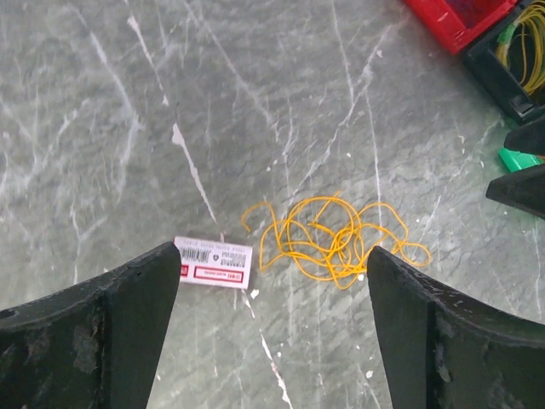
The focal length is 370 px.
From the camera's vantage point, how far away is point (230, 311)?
0.335 metres

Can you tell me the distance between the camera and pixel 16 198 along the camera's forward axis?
1.003 ft

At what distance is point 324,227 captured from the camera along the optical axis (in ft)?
1.230

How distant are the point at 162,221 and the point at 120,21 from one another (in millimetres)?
198

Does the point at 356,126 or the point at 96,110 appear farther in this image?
the point at 356,126

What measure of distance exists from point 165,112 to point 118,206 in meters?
0.098

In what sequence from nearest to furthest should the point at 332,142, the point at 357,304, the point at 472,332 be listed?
the point at 472,332
the point at 357,304
the point at 332,142

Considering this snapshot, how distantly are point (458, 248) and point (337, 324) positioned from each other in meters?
0.176

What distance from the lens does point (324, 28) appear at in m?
0.423

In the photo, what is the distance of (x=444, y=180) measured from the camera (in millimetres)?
430

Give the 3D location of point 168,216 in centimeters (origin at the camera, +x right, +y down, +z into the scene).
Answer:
(-9.4, 1.1, 33.6)

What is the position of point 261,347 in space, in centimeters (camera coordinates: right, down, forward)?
(-1.0, 13.1, 33.6)

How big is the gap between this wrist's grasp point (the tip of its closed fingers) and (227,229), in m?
0.203

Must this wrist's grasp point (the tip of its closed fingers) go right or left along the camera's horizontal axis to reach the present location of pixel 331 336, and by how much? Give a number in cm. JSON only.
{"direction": "right", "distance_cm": 5.8}

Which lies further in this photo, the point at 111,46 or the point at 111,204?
the point at 111,46

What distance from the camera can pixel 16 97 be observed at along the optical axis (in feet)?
1.049

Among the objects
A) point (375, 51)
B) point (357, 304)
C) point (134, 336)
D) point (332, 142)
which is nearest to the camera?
point (134, 336)

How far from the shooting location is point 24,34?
1.087 ft

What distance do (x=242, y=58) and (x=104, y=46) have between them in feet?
0.431

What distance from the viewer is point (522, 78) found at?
1.634 ft

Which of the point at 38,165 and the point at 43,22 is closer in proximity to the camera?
the point at 38,165

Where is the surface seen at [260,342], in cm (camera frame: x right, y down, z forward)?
(-1.1, 12.6, 33.6)

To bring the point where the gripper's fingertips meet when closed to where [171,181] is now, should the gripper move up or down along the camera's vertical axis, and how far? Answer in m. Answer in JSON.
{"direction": "up", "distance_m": 0.039}

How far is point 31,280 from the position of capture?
0.298 metres

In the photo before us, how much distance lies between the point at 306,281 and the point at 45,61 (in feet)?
1.021

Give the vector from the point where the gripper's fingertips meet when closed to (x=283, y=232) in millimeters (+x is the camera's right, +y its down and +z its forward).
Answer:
(11, 9, 213)

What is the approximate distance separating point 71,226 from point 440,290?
0.304 metres
